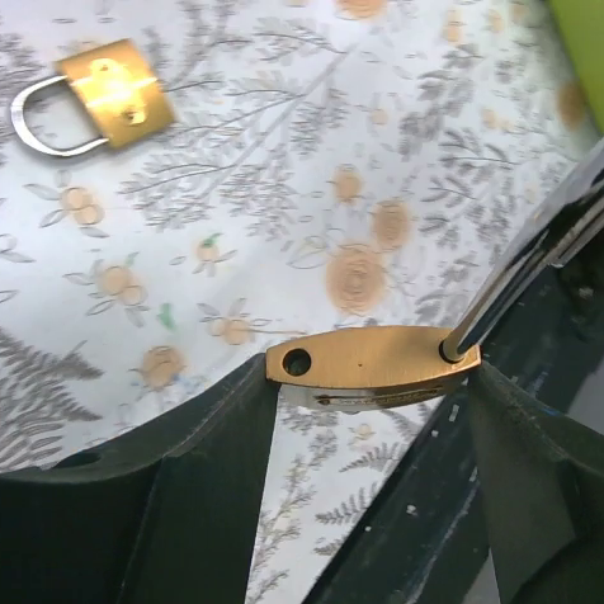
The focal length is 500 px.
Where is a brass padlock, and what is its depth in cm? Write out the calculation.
Location: (109, 76)
Edges: (17, 133), (156, 77)
Size in the image = √((156 - 17)² + (133 - 77)²) = 150 px
Physical size ≈ 5.8 cm
Distance = focal length × physical size / size in the image = 500 × 5.8 / 150 = 19.3 cm
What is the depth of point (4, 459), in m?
0.195
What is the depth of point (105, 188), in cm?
21.1
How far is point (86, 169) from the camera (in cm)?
20.6
